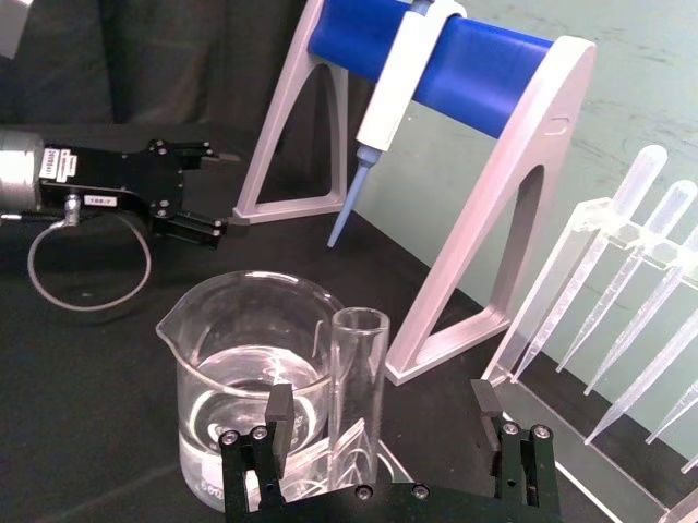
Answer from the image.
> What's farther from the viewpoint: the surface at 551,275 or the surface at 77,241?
the surface at 77,241
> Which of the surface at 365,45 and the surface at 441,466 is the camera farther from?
the surface at 365,45
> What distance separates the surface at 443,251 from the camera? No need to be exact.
approximately 32 cm
